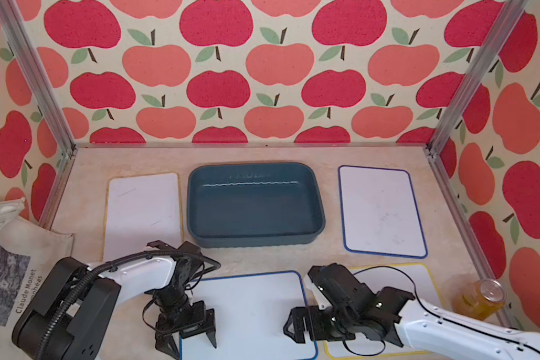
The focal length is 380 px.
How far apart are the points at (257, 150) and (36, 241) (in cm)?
67.7
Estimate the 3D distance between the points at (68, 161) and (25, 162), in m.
0.217
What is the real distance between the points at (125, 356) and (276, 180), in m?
0.604
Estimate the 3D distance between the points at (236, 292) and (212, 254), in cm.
12.0
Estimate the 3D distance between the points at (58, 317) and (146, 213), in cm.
62.6
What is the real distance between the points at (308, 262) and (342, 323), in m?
0.283
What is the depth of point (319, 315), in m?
0.754
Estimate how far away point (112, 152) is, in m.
1.223
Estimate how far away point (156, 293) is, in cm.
73.6
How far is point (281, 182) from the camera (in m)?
1.128
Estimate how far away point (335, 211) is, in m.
1.074
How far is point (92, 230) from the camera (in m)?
1.038
